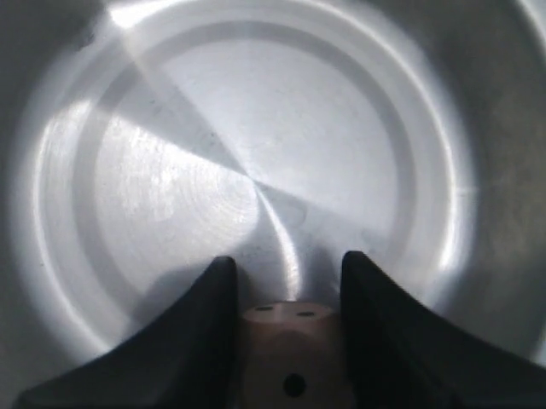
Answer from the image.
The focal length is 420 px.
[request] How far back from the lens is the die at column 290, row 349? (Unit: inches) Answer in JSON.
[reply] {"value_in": 4}
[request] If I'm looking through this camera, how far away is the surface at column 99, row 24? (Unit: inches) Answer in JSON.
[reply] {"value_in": 6}
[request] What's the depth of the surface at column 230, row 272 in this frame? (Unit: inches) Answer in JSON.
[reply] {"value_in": 4}
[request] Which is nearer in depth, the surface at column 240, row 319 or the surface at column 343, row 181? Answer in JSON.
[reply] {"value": "surface at column 240, row 319"}
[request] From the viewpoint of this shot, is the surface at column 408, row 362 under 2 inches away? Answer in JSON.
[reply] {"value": false}
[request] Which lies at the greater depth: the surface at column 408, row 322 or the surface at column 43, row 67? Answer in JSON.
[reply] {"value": "surface at column 43, row 67"}
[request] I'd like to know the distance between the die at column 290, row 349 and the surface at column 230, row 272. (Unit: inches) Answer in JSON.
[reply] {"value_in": 1}
